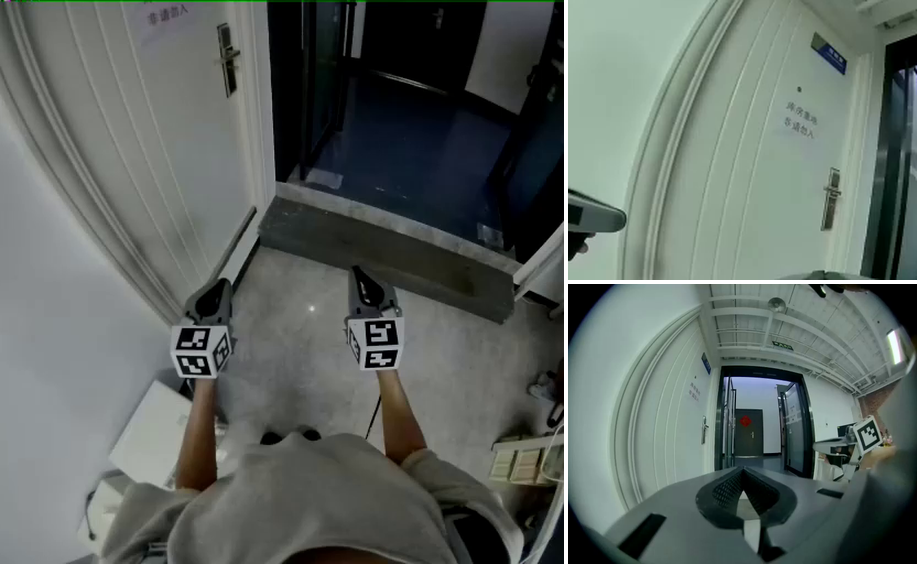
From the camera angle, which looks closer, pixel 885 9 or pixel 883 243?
pixel 883 243

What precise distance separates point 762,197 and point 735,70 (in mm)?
529

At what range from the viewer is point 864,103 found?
3.716 ft

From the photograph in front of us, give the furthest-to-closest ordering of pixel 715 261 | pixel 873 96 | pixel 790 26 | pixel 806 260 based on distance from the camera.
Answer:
pixel 873 96 > pixel 790 26 > pixel 806 260 > pixel 715 261

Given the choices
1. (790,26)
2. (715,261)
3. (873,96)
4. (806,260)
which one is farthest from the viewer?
(873,96)

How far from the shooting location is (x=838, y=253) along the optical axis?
887mm

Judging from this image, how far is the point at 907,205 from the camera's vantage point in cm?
99.7

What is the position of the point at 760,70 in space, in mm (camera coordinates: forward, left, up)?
(920, -66, 307)

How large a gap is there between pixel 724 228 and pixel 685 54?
621 millimetres

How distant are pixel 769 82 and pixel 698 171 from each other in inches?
19.24

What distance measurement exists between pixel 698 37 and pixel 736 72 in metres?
0.20

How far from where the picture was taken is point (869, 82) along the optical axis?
1197mm

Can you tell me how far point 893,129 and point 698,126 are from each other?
1244 mm

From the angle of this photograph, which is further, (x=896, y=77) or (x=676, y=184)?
(x=896, y=77)

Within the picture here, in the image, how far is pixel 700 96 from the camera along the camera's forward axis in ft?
2.60

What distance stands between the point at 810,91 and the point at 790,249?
787mm

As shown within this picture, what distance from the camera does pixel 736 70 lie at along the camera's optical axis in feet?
2.87

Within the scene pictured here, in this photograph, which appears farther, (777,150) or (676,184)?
(777,150)

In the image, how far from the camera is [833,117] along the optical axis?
107.7cm

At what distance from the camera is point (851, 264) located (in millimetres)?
916

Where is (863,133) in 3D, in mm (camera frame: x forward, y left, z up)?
(1074, -697, 57)

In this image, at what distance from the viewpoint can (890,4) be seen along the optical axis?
3.985 ft

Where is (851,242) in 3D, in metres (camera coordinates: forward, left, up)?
(0.951, -0.584, -0.585)
